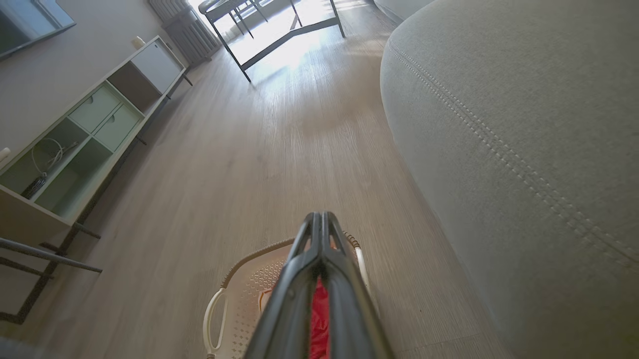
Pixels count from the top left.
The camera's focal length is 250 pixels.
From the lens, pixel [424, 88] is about 0.325 m away.
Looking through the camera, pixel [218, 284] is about 0.689 m away.
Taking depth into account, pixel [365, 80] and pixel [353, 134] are 0.329 m apart.
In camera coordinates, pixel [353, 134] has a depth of 0.837 m.
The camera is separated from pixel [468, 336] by 0.383 m.
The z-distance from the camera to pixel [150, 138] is 2.006 m.
